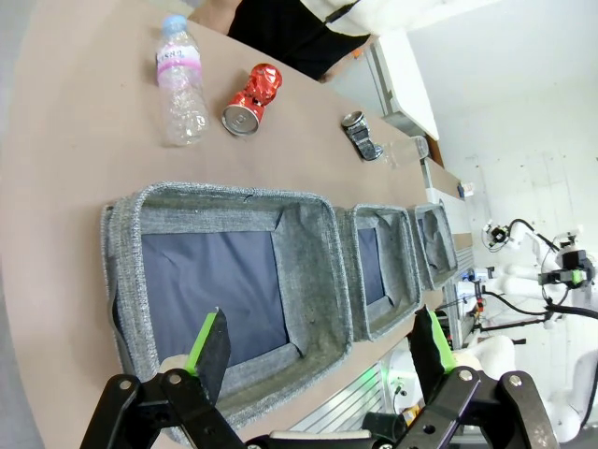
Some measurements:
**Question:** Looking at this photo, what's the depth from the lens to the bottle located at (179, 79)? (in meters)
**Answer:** About 0.336 meters.

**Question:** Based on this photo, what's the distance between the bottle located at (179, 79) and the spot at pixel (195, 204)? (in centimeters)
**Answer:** About 14.4 centimeters.

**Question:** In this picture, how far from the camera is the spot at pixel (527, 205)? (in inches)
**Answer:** About 117.4 inches.

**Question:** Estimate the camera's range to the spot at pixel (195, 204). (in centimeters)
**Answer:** About 34.5 centimeters.

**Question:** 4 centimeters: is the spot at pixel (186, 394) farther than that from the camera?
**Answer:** Yes.

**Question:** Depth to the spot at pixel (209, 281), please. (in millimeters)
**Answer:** About 376 millimeters.

